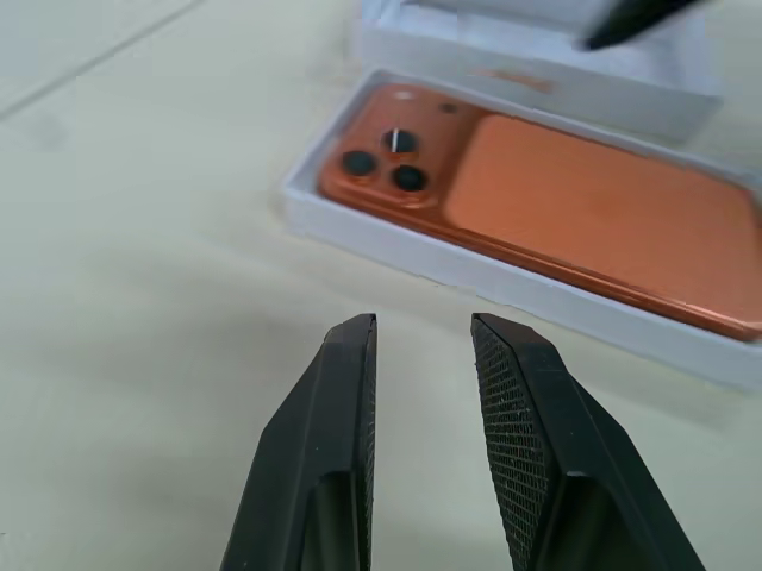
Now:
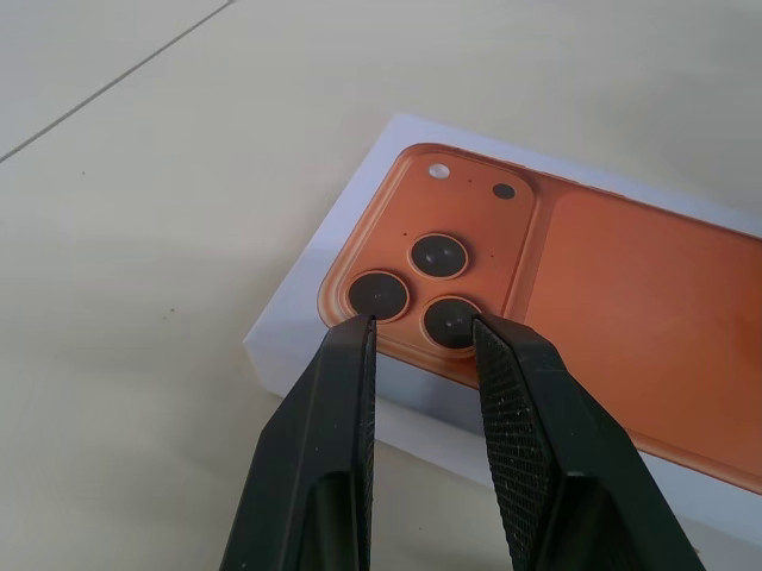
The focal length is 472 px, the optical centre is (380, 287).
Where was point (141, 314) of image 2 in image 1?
[192, 177]
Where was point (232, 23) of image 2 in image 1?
out of view
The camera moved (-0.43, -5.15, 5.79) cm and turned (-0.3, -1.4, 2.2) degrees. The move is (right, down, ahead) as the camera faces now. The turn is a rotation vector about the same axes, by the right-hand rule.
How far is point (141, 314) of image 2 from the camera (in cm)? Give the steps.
In image 1: (192, 177)
Lens distortion: small
Without the rotation = (192, 177) rotated by (0.3, 1.4, -2.2) degrees = (201, 182)
Shift in y = 182 − 314 = -132 px
Pixels from centre = 182 − 287 = -105 px
Depth = (focal length × move down − pixels from centre × move ahead) / shift = (472 × (-5.15) − (-105) × 5.79) / (-132) = (-2430.8 − (-607.95)) / (-132) = -1822.85 / (-132) = 13.8 cm
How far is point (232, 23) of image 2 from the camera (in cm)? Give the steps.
In image 1: out of view, so can't triangulate
Depth by eye ≈ 23.3 cm
